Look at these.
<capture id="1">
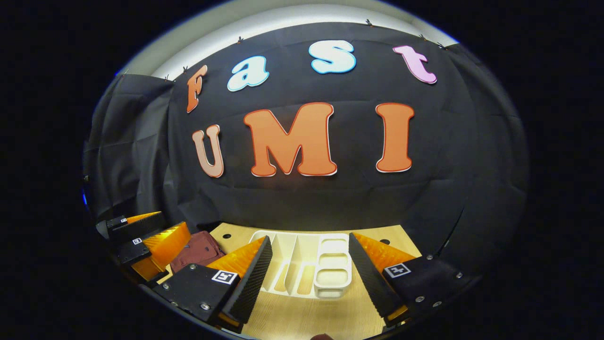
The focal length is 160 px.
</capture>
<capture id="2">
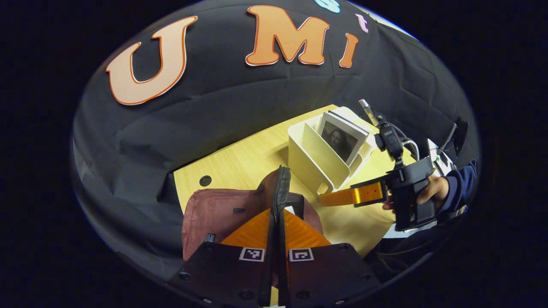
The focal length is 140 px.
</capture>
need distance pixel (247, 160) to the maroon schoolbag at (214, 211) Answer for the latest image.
Approximately 11.6 inches.
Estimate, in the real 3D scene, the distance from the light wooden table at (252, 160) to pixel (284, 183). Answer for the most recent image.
Approximately 16.9 inches.
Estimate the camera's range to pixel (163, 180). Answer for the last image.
Approximately 17.7 inches.
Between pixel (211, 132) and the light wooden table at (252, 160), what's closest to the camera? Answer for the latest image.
Pixel (211, 132).
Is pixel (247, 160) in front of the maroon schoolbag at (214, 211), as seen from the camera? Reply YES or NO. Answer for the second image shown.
NO.
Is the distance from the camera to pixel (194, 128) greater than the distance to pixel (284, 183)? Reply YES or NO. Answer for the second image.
YES.
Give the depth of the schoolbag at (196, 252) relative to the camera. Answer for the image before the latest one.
Approximately 17.3 inches.
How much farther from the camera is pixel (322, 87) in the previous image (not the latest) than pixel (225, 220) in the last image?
5.5 inches.
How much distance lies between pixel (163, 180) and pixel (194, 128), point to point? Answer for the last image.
Approximately 12.1 inches.
